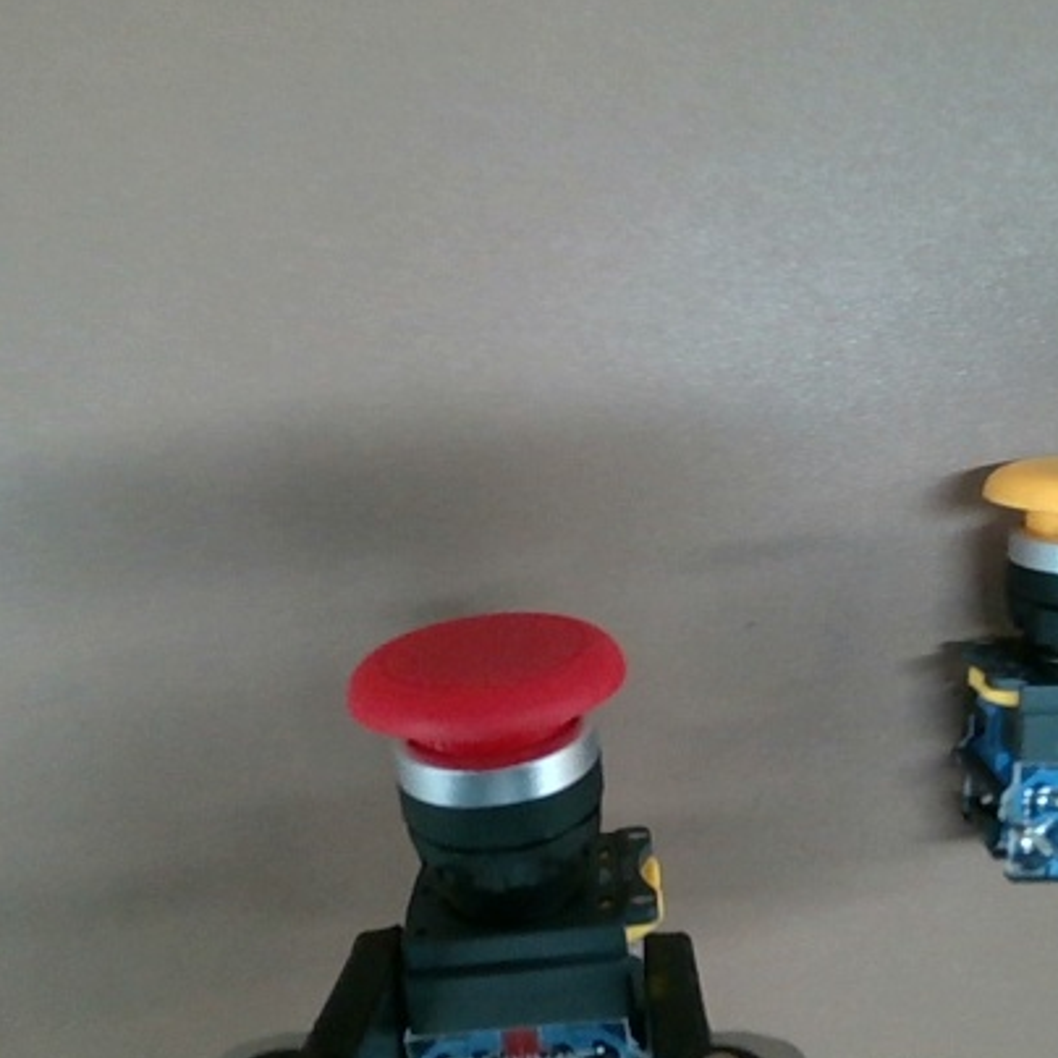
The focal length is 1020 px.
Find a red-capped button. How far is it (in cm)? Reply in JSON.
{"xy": [493, 690], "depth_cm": 13.3}
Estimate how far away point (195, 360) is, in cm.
20.2
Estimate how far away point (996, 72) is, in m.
0.187
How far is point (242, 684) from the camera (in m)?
0.216
